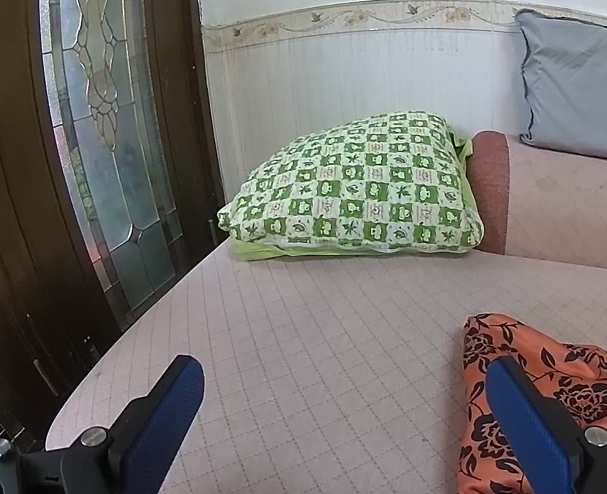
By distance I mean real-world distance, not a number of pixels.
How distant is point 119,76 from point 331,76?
0.633 m

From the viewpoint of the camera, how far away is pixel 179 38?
1014mm

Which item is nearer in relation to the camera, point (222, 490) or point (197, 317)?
point (222, 490)

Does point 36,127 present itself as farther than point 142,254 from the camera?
No

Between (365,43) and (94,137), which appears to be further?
(365,43)

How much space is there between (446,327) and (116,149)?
3.014 ft

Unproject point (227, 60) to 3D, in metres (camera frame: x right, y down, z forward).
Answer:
(-0.283, -0.662, 1.186)

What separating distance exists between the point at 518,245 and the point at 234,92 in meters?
1.046

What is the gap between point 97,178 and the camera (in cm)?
86.8

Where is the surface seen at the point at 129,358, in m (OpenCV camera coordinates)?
(-0.292, 0.180, 0.548)

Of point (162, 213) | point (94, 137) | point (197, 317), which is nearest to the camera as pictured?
point (197, 317)

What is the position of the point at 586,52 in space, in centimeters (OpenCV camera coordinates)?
(68.4, -49.7, 62.7)

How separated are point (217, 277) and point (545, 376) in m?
0.612

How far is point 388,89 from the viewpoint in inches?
39.77

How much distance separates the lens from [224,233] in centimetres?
138.2

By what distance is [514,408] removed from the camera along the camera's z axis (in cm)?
8.5

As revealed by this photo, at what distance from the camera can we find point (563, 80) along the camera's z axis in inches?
26.67

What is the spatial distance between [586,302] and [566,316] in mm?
75

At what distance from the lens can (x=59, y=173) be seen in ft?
2.439

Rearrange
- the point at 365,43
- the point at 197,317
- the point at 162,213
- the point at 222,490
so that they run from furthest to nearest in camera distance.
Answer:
the point at 162,213, the point at 365,43, the point at 197,317, the point at 222,490

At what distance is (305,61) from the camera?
1079 millimetres

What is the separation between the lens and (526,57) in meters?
0.734

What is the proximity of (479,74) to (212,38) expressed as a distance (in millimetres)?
884
